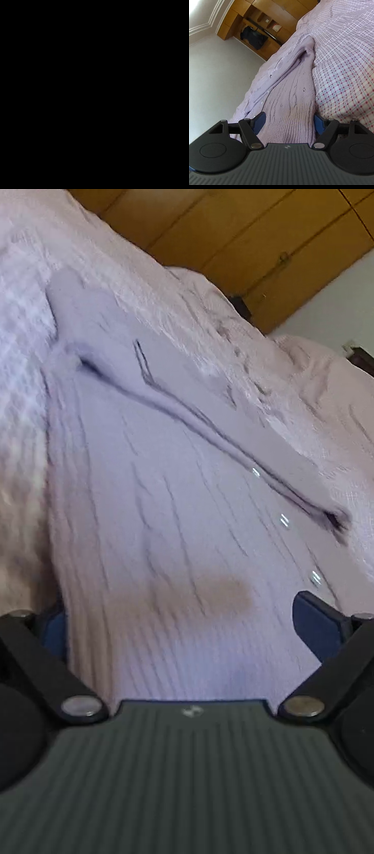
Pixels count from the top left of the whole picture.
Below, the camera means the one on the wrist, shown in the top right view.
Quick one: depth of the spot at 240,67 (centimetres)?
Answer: 318.6 cm
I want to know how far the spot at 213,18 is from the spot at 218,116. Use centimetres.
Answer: 308.2 cm
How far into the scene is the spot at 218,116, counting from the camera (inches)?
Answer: 78.2 in
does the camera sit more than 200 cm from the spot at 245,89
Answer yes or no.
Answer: yes
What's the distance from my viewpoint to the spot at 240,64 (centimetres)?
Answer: 323.0 cm
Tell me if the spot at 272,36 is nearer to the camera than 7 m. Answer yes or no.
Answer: yes
